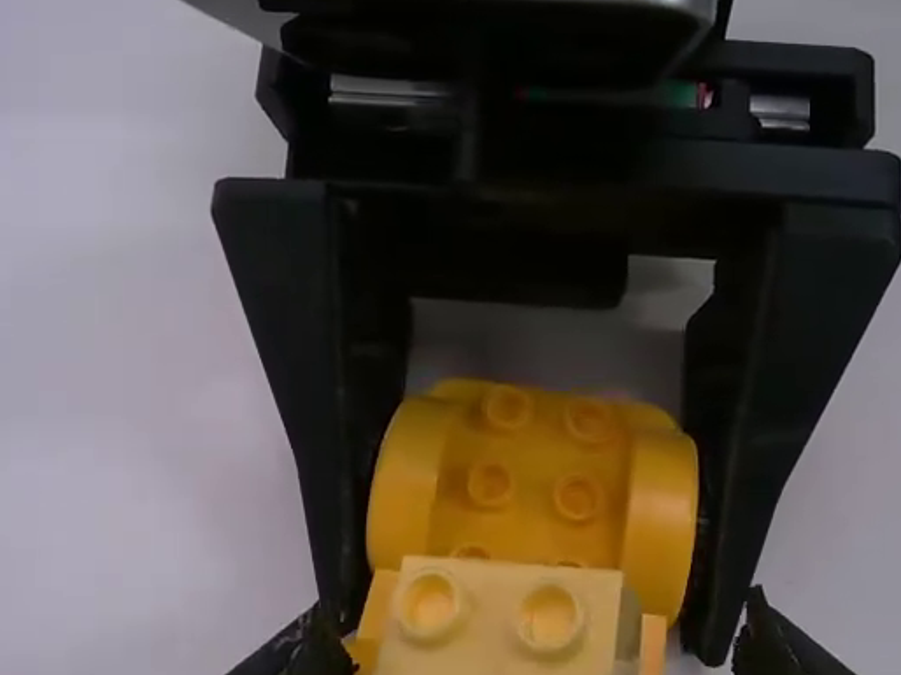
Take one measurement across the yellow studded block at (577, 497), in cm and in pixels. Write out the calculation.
Real size ≈ 5.1 cm
Opposite edges: (378, 462), (695, 519)
Size in pixels = √((695 − 378)² + (519 − 462)²) = 322 px
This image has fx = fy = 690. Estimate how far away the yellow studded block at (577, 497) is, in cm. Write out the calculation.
Depth = focal length × real size ÷ size in pixels = 690 × 5.1 ÷ 322 = 10.9 cm
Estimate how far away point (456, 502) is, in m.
0.112
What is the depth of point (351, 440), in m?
0.117
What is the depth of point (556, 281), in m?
0.156
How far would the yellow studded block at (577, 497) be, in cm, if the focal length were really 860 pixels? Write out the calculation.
Depth = focal length × real size ÷ size in pixels = 860 × 5.1 ÷ 322 = 13.6 cm
